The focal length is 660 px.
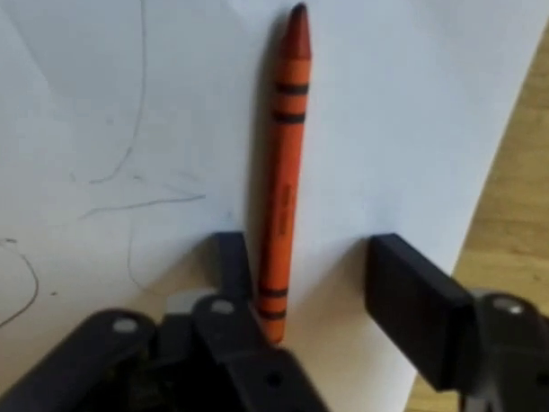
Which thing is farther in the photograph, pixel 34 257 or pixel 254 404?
pixel 34 257

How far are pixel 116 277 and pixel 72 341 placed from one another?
6.3 cm

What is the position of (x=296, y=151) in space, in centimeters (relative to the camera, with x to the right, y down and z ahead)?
(0.5, -1.3, 15.6)

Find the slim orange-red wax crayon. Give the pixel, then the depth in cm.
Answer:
(286, 190), 15.9 cm

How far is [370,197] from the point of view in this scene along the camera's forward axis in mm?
168

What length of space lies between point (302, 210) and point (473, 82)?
1.96 inches

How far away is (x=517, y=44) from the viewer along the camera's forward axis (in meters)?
0.157

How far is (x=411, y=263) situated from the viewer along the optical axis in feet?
0.507

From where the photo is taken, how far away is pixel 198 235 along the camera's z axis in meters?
0.170

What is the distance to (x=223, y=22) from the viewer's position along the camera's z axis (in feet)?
0.488

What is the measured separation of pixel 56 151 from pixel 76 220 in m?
0.019

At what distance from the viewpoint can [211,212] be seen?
0.550 feet

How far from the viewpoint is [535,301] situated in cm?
18.5

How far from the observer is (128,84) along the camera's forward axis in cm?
15.3

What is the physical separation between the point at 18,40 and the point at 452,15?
0.325 ft

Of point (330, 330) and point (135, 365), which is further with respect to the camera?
point (330, 330)

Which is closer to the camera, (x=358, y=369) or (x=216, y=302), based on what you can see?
(x=216, y=302)

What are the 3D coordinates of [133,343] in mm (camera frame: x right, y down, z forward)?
(-24, 24, 112)
